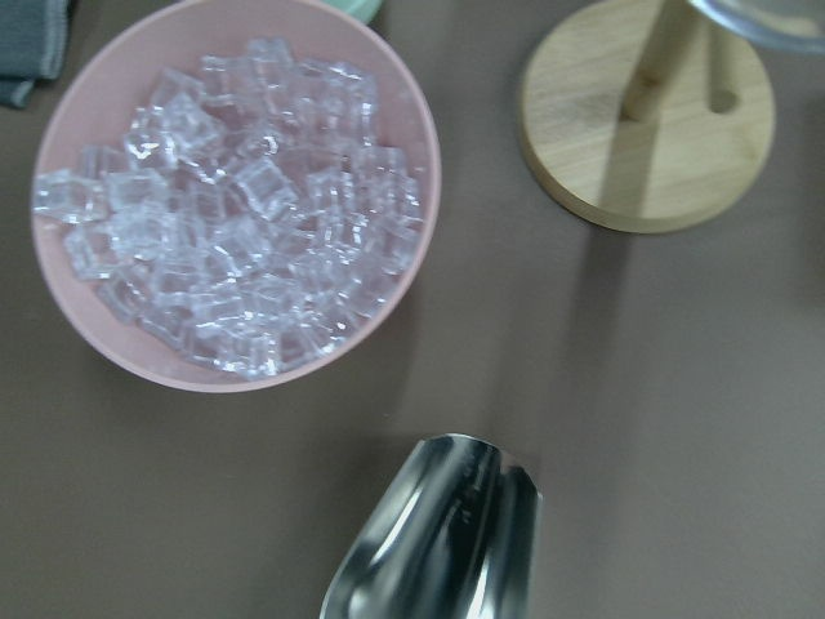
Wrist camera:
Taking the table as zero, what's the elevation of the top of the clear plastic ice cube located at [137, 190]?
60 mm
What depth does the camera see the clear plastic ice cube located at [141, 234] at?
327 mm
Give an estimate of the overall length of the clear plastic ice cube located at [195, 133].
35 mm
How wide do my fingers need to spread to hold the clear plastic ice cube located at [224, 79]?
31 mm
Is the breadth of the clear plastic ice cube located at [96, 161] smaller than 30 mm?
Yes
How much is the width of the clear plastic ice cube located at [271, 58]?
23 mm
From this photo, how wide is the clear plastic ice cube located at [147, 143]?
27 mm
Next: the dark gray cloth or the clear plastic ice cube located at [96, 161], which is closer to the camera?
The clear plastic ice cube
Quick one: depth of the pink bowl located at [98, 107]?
323 mm
